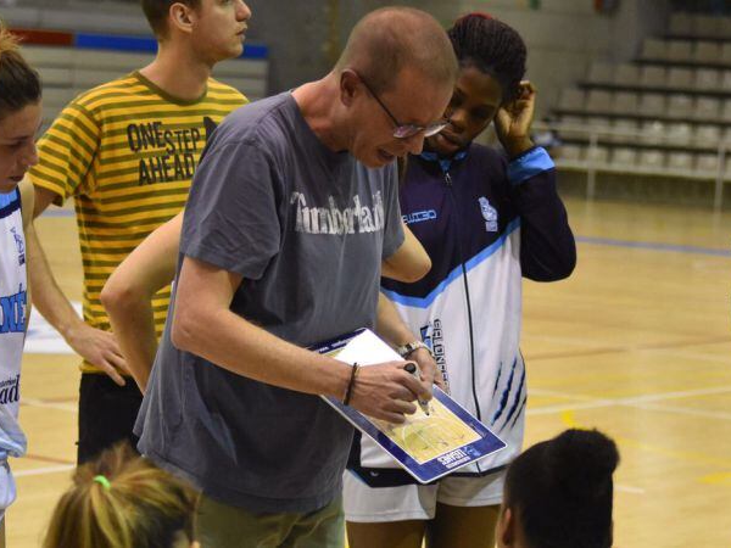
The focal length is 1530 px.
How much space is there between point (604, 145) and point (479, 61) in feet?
65.1

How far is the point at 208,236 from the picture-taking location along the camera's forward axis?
2.36m

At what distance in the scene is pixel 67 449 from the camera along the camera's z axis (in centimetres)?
641

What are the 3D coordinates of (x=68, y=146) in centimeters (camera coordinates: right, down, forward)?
(-71, -30, 361)

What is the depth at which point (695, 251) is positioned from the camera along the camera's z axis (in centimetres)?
1566

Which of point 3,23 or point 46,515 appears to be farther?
point 46,515

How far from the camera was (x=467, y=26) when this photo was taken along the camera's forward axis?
3261mm

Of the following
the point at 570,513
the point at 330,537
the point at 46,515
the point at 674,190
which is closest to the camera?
the point at 570,513

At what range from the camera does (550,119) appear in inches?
921

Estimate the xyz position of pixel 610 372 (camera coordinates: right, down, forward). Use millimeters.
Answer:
(1429, 571, 8912)

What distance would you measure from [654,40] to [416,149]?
22.5m

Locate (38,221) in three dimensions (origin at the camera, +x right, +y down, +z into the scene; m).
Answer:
(-3.46, -0.56, 16.08)

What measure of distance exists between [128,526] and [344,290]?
2.21 ft

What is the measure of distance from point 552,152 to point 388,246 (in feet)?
66.2

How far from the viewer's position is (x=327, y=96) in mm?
2491

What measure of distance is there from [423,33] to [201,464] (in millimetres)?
789

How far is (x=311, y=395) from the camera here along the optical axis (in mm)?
2544

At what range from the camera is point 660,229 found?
17.9 meters

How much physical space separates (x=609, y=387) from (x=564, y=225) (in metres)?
5.17

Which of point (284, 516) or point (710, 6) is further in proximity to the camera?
point (710, 6)

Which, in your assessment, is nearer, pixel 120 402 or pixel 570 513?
pixel 570 513

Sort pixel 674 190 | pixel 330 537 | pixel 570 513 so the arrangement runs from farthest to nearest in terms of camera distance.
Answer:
pixel 674 190, pixel 330 537, pixel 570 513

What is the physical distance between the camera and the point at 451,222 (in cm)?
327
